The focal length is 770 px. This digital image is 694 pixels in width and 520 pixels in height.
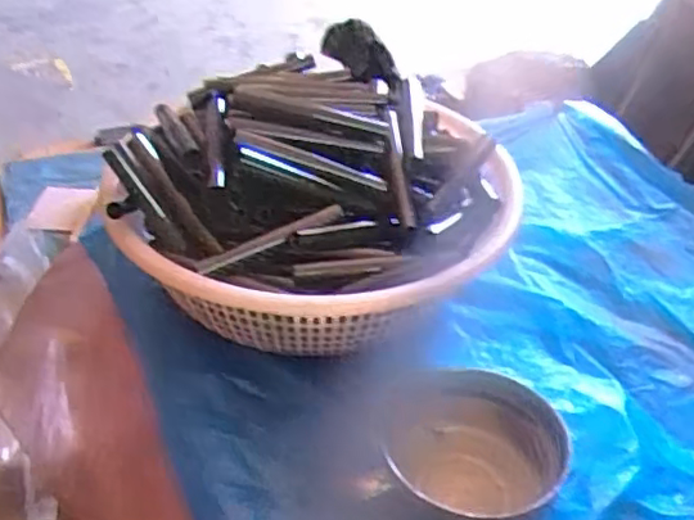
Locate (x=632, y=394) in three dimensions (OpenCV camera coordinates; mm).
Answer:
(267, 126, 711)

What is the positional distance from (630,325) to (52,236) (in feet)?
3.278

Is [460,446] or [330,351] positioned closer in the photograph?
[460,446]

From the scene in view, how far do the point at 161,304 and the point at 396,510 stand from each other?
31.6 cm

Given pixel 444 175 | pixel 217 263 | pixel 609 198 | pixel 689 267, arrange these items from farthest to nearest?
1. pixel 609 198
2. pixel 689 267
3. pixel 444 175
4. pixel 217 263

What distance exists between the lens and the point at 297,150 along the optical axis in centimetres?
72.1

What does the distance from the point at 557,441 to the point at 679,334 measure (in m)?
0.241

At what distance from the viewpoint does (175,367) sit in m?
0.723

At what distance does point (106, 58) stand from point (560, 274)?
7.016ft

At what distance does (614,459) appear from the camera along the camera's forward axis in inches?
24.58

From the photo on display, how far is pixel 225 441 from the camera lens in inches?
26.05

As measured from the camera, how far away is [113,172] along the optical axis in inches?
26.67

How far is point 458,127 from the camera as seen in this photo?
2.858 feet

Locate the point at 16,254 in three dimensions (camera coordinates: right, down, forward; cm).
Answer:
(-57.6, -0.9, 135.2)

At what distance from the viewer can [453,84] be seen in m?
1.649

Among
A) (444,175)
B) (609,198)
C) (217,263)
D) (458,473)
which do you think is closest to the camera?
(458,473)

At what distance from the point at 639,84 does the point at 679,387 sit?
2.946 ft

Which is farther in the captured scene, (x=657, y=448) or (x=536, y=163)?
(x=536, y=163)

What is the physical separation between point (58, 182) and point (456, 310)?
1048mm

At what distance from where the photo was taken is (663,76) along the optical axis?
1.402 meters

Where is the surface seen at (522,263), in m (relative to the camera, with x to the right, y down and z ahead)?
(0.196, 0.004, 0.856)

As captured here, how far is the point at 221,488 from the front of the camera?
0.612 meters

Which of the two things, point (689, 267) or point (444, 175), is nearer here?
point (444, 175)
